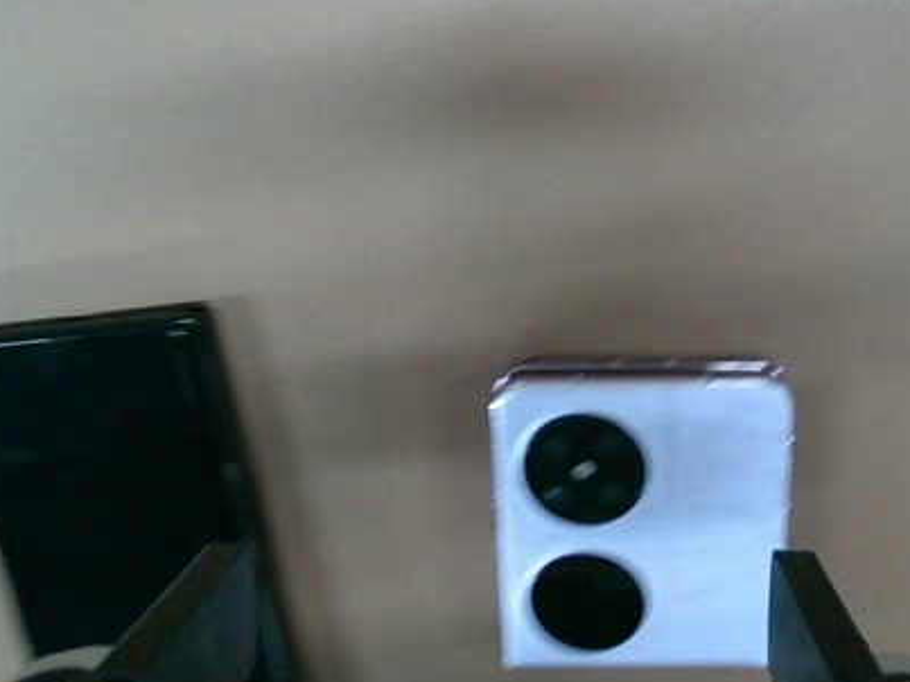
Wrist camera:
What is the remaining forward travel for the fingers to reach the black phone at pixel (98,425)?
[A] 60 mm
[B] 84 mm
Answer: A
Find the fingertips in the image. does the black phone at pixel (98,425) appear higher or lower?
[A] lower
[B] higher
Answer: B
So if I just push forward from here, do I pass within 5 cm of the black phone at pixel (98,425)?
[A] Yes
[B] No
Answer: B
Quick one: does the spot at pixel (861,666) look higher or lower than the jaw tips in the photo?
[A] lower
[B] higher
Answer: A
